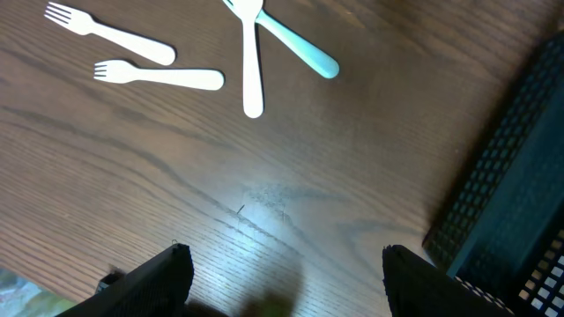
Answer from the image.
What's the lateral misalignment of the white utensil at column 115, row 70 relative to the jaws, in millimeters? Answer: Just about 202 millimeters left.
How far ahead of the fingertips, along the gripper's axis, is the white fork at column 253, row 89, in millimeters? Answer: The white fork at column 253, row 89 is 256 millimeters ahead.
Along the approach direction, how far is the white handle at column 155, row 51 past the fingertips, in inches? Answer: That'd be 11.2 inches.
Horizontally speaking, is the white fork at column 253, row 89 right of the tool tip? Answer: Nope.
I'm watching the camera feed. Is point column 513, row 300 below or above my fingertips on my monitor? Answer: In the photo, point column 513, row 300 is below the fingertips.
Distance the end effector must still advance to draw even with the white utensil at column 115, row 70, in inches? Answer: Estimated 11.0 inches.
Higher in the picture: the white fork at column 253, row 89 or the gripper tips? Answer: The white fork at column 253, row 89 is higher in the picture.
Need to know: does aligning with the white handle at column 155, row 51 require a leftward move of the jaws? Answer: Yep.
